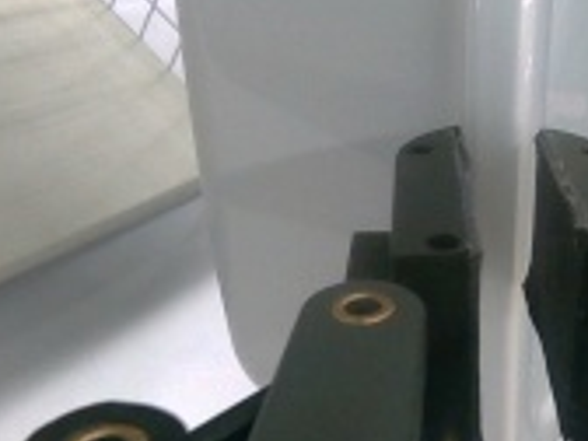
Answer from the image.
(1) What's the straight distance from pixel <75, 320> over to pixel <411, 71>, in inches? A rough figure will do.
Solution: Roughly 10 inches in a straight line.
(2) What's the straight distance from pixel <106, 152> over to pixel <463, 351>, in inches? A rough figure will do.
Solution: Roughly 13 inches in a straight line.
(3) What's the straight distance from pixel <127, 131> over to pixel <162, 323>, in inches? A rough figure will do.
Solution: Roughly 4 inches in a straight line.
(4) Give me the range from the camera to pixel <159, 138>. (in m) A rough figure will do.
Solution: Around 0.42 meters.
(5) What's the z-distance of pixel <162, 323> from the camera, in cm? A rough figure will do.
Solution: It's roughly 37 centimeters from the lens.
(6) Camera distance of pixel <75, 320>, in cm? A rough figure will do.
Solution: Its depth is about 35 centimeters.
